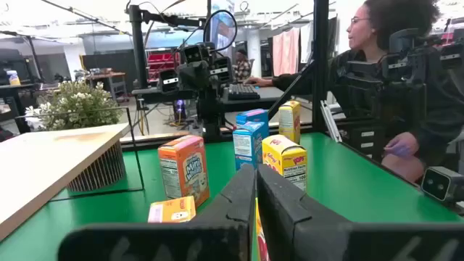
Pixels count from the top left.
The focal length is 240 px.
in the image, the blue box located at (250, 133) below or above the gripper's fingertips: above
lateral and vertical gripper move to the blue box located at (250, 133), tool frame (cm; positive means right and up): [1.9, -9.3]
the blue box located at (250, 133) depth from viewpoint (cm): 42.9
